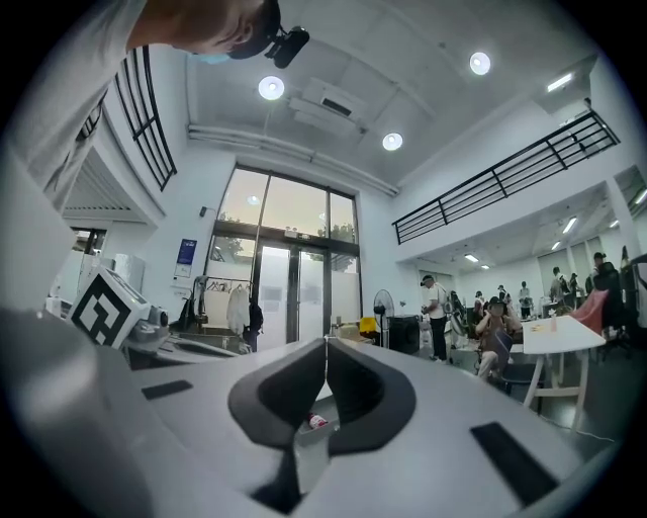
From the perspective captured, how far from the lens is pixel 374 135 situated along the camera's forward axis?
11.977 feet

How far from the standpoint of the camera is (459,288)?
17.836 feet

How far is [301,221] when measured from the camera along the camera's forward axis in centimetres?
364.4

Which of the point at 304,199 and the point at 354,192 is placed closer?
the point at 304,199

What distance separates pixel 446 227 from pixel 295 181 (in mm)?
4015

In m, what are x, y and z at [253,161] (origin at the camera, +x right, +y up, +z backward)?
(-1.871, 2.582, -3.278)

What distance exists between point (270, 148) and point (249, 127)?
114.9 cm

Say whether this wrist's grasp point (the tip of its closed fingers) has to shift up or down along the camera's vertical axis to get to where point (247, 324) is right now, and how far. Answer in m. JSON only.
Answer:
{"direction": "down", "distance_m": 0.944}

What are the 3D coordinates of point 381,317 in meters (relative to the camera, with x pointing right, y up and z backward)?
(1.063, -1.058, -2.776)

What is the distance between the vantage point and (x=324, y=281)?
3486mm

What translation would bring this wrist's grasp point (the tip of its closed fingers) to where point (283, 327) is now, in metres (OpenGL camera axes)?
(-0.850, -1.242, -2.759)

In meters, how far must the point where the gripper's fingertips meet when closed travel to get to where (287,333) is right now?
3.172

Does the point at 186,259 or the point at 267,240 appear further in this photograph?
the point at 267,240

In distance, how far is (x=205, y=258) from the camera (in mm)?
2454

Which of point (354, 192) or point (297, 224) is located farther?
point (354, 192)

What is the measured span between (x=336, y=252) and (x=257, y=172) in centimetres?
294.4

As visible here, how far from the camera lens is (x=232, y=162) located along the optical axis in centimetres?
291.5

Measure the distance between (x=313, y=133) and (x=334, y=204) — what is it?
221.0cm

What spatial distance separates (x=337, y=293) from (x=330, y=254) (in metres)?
0.961

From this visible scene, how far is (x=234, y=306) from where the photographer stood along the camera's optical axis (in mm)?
2369

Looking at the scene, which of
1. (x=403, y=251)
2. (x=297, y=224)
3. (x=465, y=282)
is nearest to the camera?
(x=297, y=224)

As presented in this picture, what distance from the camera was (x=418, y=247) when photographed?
12.344ft

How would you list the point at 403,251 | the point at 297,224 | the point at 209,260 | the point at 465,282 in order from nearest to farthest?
the point at 209,260, the point at 297,224, the point at 403,251, the point at 465,282

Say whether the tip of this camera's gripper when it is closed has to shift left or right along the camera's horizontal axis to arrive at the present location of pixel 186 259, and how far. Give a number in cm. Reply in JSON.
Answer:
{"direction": "left", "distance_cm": 242.8}

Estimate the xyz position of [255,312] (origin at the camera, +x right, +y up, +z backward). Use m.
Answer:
(-1.233, -0.860, -2.443)

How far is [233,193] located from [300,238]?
6.335 feet

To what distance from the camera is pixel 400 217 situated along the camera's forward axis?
4.512 metres
